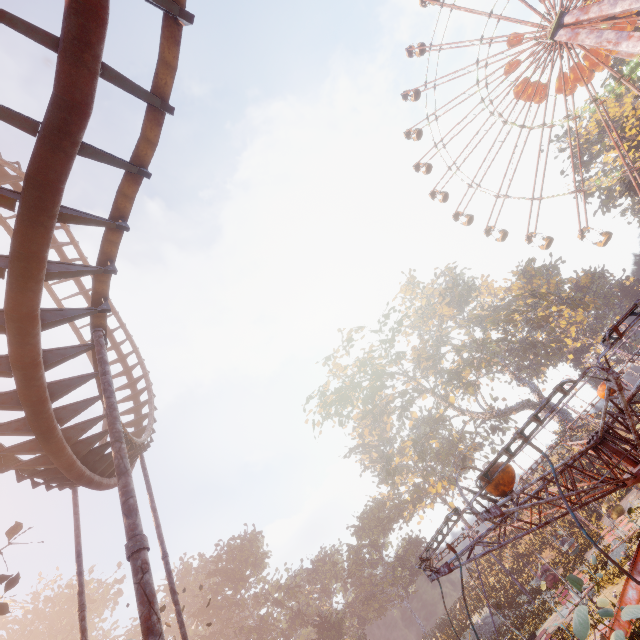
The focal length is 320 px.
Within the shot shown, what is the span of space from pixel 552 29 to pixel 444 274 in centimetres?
2778

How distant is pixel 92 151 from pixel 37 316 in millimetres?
2326

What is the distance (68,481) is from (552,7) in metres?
56.2

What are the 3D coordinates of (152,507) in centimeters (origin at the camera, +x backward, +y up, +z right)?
(-1020, -598, -534)

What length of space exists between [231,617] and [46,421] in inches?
2432

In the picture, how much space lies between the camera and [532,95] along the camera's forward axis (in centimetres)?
3644

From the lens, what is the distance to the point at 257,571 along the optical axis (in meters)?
50.5

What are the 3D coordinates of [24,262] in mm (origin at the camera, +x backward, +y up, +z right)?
(-3877, 697, -3580)

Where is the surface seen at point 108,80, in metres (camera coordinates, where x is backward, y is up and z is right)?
(-3.71, 2.78, -2.45)

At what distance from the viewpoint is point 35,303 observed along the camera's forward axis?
4227mm

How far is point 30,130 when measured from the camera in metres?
3.51

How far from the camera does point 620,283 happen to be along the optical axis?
59.5m

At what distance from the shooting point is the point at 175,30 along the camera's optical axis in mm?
4336

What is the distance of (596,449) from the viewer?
718cm

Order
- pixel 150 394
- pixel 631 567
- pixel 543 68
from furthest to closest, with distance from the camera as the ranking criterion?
pixel 543 68 → pixel 150 394 → pixel 631 567

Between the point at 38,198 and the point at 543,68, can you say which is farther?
the point at 543,68

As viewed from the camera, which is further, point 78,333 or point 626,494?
point 626,494

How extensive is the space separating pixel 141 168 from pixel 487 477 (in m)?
6.75

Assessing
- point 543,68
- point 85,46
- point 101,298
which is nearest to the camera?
point 85,46

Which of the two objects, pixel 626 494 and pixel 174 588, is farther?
pixel 626 494

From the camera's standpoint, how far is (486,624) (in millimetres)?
23828

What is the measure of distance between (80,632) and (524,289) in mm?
71231

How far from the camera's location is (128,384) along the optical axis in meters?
17.1
